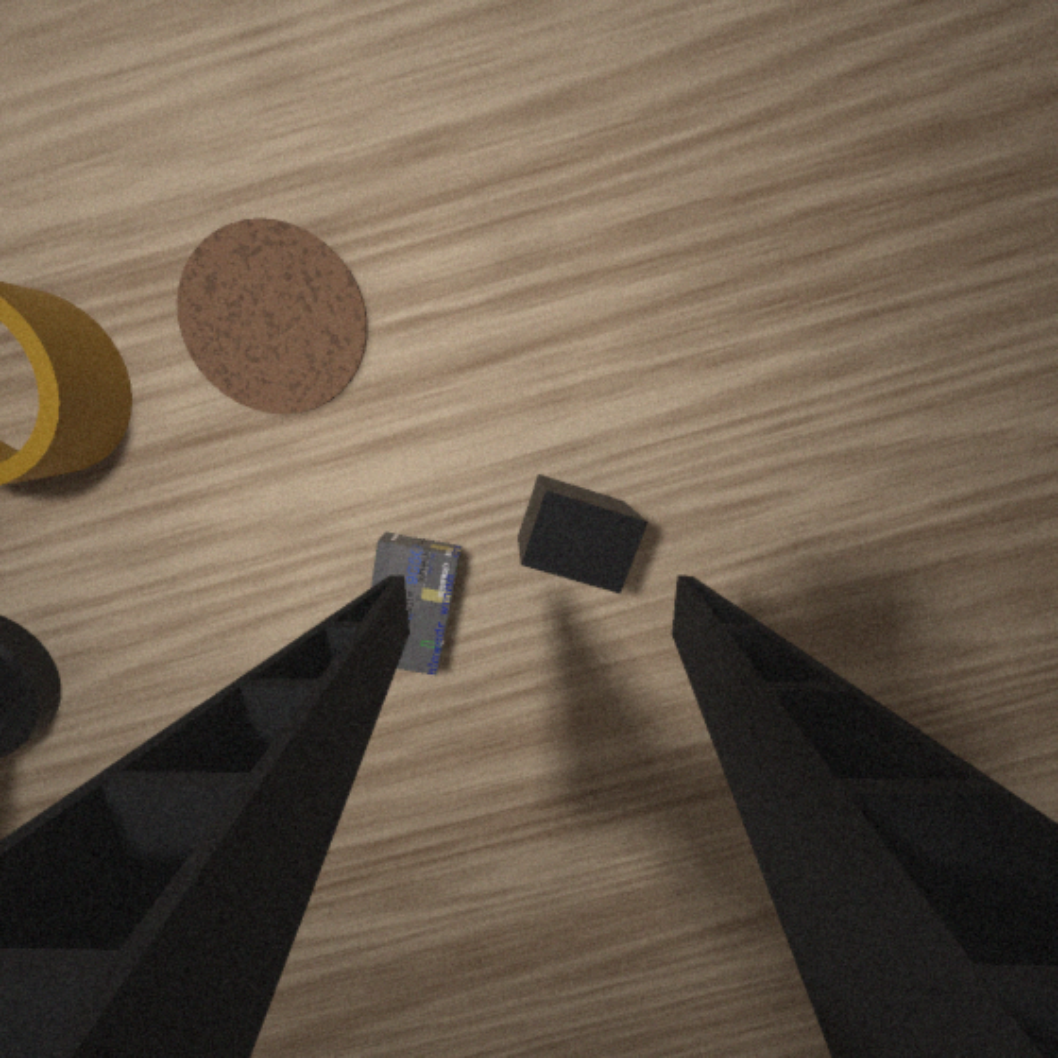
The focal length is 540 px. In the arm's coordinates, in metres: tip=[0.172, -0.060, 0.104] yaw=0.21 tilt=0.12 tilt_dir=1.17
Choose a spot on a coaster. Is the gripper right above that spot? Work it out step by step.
Coaster: at (273, 316)
Going straight down, the gripper lands at: (519, 494)
Gap right in the picture ≈ -0.123 m
Gap up in the picture ≈ 0.094 m
Picture right, in the arm's axes = (cos(yaw), sin(yaw)) = (cos(0.21), sin(0.21)) = (0.978, 0.208)
Picture up, in the arm's axes = (-sin(yaw), cos(yaw)) = (-0.208, 0.978)
Move = gap right × picture right + gap up × picture up = -0.123 × (0.978, 0.208) + 0.094 × (-0.208, 0.978) = (-0.140, 0.066) m
Goal = tip + move = (0.172, -0.060) + (-0.140, 0.066) = (0.032, 0.006) m
Distance to move = √((-0.140)² + 0.066²) = 0.155 m
Lined up (within 0.02 m)? 0.155 ≥ 0.02, so no
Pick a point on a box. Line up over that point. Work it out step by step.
Box: at (424, 594)
Going straight down, the gripper lands at: (519, 494)
Gap right in the picture ≈ -0.054 m
Gap up in the picture ≈ -0.051 m
Picture right, in the arm's axes = (cos(yaw), sin(yaw)) = (cos(0.21), sin(0.21)) = (0.978, 0.208)
Picture up, in the arm's axes = (-sin(yaw), cos(yaw)) = (-0.208, 0.978)
Move = gap right × picture right + gap up × picture up = -0.054 × (0.978, 0.208) + (-0.051) × (-0.208, 0.978) = (-0.042, -0.061) m
Goal = tip + move = (0.172, -0.060) + (-0.042, -0.061) = (0.130, -0.121) m
Distance to move = √((-0.042)² + (-0.061)²) = 0.074 m
Already lined up (within 0.02 m)? 0.074 ≥ 0.02, so no
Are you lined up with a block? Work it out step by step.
Block: at (579, 535)
Going straight down, the gripper lands at: (519, 494)
Gap right in the picture ≈ 0.026 m
Gap up in the picture ≈ -0.011 m
Picture right, in the arm's axes = (cos(yaw), sin(yaw)) = (cos(0.21), sin(0.21)) = (0.978, 0.208)
Picture up, in the arm's axes = (-sin(yaw), cos(yaw)) = (-0.208, 0.978)
Move = gap right × picture right + gap up × picture up = 0.026 × (0.978, 0.208) + (-0.011) × (-0.208, 0.978) = (0.028, -0.005) m
Goal = tip + move = (0.172, -0.060) + (0.028, -0.005) = (0.200, -0.065) m
Distance to move = √(0.028² + (-0.005)²) = 0.028 m
Lined up (within 0.02 m)? 0.028 ≥ 0.02, so no
